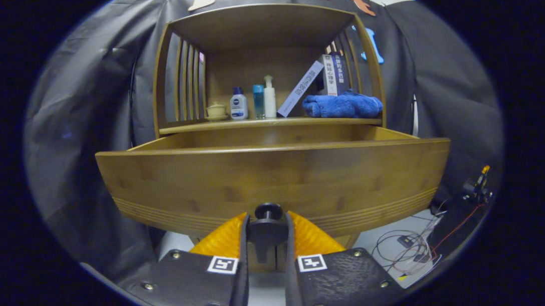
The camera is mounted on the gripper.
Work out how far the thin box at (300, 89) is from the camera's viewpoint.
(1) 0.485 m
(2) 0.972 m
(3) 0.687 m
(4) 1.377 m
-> 1
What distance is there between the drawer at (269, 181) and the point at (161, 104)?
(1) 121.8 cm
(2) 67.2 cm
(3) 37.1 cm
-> 3
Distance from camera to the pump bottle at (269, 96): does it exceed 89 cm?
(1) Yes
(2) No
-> 2
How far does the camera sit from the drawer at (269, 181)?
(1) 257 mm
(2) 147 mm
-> 2
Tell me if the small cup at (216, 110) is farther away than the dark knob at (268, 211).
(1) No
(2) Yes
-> 2
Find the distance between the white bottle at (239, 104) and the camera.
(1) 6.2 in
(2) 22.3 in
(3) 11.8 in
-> 2
